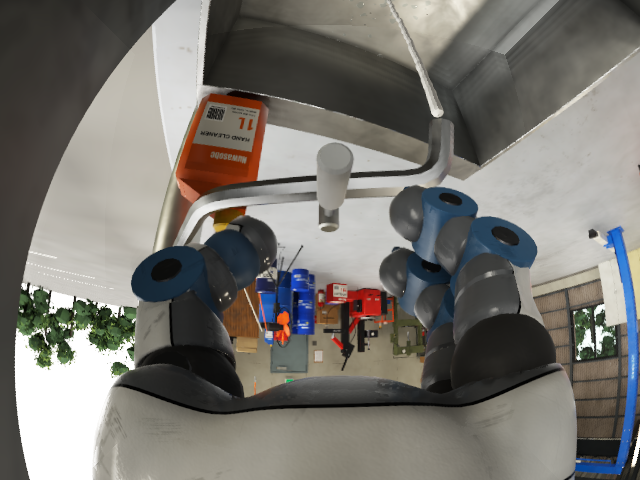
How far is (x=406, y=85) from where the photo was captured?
1.522 feet

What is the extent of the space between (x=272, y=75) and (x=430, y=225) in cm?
36.9

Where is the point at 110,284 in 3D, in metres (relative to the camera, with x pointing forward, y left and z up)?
(8.019, 7.778, -1.652)

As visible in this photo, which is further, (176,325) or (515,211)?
(515,211)

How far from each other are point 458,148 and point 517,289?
490 mm

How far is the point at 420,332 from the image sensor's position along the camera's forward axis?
23.512 feet

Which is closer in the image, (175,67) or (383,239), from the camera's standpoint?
(175,67)

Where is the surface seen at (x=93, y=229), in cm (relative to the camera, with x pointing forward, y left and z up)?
(292.1, 317.1, 14.7)

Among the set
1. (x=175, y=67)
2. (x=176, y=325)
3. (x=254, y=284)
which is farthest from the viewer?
(x=254, y=284)

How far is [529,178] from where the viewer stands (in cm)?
174.6

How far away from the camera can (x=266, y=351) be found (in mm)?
6121

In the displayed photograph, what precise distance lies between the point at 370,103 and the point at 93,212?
3396 millimetres

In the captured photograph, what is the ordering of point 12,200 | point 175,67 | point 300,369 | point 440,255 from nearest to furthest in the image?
point 440,255 < point 12,200 < point 175,67 < point 300,369

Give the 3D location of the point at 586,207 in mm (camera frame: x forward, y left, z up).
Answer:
(2054, -3034, 370)

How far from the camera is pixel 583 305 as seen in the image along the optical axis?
5426mm

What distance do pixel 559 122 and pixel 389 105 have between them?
64.12 inches

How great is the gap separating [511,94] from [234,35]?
510 millimetres

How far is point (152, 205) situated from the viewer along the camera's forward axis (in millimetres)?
2334

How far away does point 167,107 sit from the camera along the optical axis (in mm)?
1228

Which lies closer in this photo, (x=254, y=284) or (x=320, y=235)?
(x=320, y=235)

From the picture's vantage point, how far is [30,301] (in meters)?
14.542

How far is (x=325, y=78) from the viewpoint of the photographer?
0.385 meters

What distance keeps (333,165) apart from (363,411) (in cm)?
10.9
